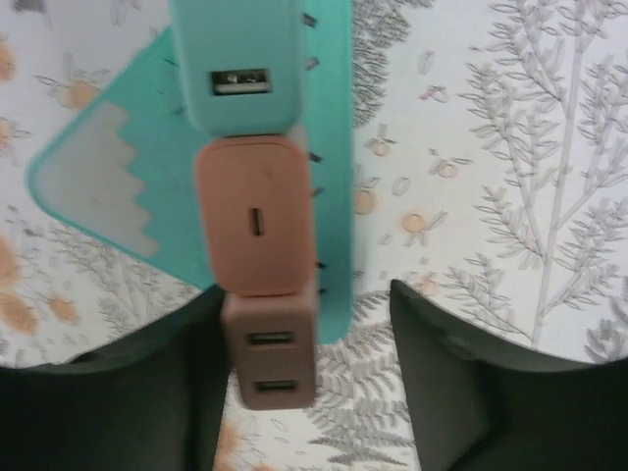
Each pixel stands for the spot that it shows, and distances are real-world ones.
The Euclidean distance from the spot at pixel (170, 406) to the spot at pixel (295, 267) measures 4.2 cm.
The spot at pixel (223, 384) appears at a camera distance of 11.5 cm.
The camera is separated from the spot at pixel (170, 406) by 7.5 cm.
